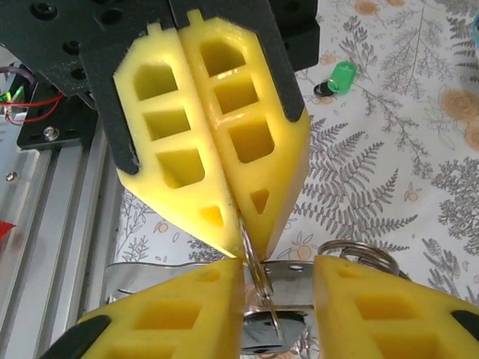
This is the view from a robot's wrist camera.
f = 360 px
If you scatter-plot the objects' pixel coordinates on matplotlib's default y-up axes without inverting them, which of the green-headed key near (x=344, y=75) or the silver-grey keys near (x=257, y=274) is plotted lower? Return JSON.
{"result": "the green-headed key"}
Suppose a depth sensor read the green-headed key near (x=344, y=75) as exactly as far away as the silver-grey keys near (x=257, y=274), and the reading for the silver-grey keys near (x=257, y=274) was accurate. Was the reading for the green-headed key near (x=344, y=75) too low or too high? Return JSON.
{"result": "too low"}
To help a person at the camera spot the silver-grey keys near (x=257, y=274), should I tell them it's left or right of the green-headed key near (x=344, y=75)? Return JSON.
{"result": "left"}
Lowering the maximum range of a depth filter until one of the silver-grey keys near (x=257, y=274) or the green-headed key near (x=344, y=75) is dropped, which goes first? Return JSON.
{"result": "the green-headed key"}
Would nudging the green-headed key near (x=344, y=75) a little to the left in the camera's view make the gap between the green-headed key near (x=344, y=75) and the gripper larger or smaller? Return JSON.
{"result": "smaller"}
